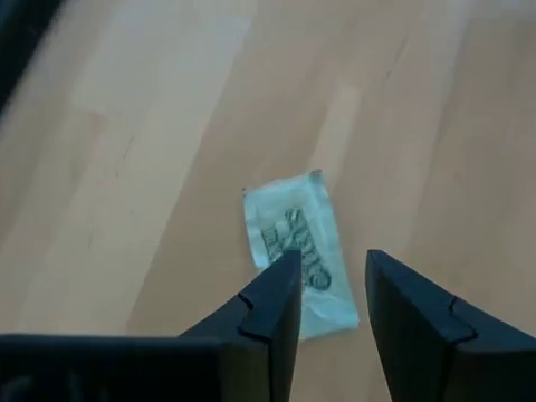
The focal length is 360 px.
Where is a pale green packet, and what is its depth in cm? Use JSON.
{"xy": [290, 222], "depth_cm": 14.2}
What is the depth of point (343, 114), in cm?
15.4
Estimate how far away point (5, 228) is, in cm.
15.4
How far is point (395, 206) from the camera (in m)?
0.142
